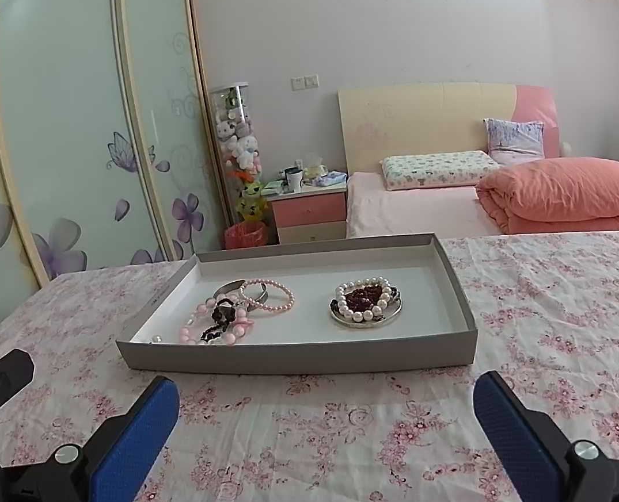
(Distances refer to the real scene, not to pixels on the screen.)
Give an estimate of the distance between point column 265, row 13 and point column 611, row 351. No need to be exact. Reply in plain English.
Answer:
Straight-line distance, point column 265, row 13 to point column 611, row 351: 251 centimetres.
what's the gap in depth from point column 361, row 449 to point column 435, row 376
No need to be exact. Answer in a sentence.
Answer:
The depth of point column 435, row 376 exceeds that of point column 361, row 449 by 5 centimetres.
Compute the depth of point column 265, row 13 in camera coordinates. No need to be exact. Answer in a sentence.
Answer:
The camera sees point column 265, row 13 at a depth of 199 centimetres.
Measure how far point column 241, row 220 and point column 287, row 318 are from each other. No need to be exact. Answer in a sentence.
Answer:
distance from point column 241, row 220 to point column 287, row 318 is roughly 206 centimetres
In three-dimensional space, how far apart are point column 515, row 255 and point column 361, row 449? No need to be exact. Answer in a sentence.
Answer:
distance from point column 515, row 255 to point column 361, row 449 is roughly 34 centimetres
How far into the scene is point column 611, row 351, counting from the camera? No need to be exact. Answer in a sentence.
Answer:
The distance from the camera to point column 611, row 351 comes out to 22 centimetres.
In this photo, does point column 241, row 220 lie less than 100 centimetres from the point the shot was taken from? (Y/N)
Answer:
N
